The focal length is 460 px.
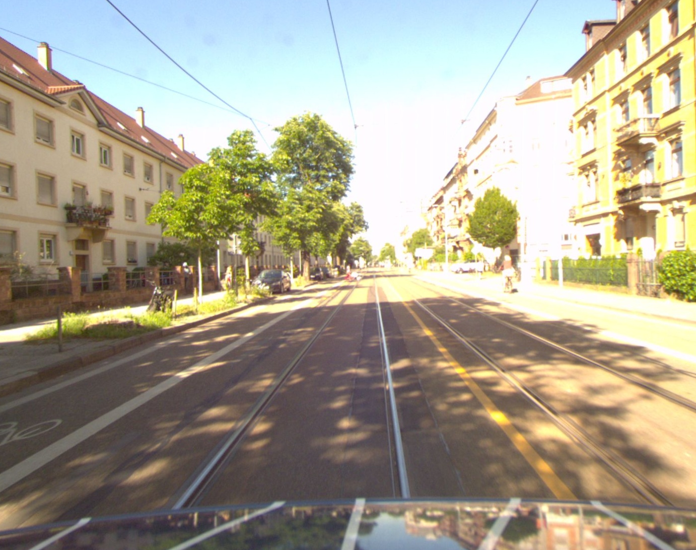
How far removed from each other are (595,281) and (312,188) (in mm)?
25632

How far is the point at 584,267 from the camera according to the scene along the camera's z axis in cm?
2179

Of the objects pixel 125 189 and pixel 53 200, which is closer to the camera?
pixel 53 200

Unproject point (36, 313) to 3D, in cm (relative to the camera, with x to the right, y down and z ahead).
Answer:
(-942, 117, 1420)

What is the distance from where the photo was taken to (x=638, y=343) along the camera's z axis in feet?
27.7

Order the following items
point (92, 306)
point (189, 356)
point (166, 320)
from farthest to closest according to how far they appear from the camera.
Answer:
point (92, 306) → point (166, 320) → point (189, 356)

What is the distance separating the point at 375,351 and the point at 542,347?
122 inches

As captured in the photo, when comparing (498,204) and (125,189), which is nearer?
(125,189)

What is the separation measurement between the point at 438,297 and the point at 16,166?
20.2 meters

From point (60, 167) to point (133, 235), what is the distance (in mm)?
7795

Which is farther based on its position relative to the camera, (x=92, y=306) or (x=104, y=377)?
(x=92, y=306)

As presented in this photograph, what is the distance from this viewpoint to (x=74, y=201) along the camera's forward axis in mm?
25605

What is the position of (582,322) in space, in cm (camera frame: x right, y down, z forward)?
(587, 119, 1124)

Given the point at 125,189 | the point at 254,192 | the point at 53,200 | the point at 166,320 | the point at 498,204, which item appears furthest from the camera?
the point at 498,204

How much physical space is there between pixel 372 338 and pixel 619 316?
24.8 feet

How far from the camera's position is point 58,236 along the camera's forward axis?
24238 mm

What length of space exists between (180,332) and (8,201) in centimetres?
1459

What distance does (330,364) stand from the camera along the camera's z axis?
778 centimetres

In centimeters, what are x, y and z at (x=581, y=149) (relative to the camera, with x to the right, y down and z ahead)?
(1733, -921, 3314)

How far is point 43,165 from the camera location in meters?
23.2

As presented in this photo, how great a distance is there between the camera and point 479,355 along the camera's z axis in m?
7.93

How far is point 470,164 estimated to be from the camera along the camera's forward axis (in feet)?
233

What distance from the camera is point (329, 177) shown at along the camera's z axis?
45.0 m
